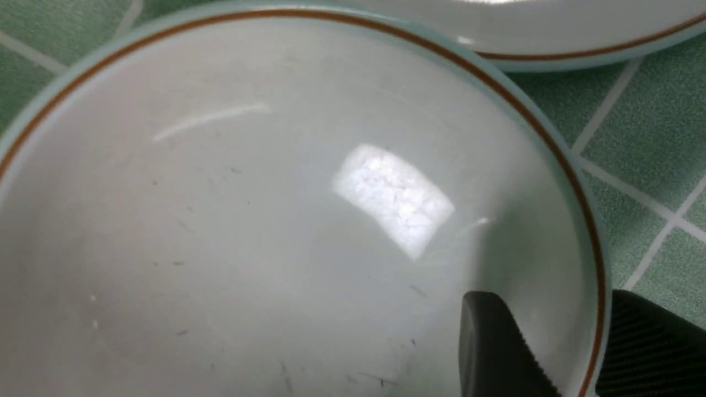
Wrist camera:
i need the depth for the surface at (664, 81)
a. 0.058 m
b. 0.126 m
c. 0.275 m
b
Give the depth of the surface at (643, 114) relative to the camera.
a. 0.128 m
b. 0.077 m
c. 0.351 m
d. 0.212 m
a
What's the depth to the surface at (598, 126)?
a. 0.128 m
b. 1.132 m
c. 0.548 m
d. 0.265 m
a
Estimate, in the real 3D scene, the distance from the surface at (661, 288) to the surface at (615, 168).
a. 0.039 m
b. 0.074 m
a
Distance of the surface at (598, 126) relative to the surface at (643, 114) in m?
0.012 m.
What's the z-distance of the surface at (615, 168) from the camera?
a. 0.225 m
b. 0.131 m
b
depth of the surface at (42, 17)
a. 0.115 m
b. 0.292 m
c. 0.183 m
a
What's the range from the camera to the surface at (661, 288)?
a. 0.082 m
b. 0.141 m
b
